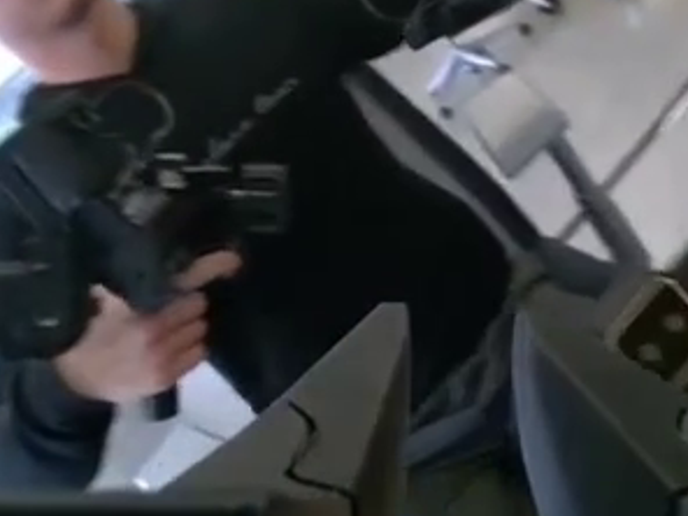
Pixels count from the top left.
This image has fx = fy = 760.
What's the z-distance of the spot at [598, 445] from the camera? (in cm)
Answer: ~7.5cm
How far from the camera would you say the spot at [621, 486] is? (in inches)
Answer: ~2.8in
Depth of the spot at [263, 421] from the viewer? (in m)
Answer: ~0.072m
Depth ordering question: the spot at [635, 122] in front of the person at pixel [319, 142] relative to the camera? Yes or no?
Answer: No
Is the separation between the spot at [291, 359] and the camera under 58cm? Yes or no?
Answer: No
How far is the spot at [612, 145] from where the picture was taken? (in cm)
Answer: ~244.8cm
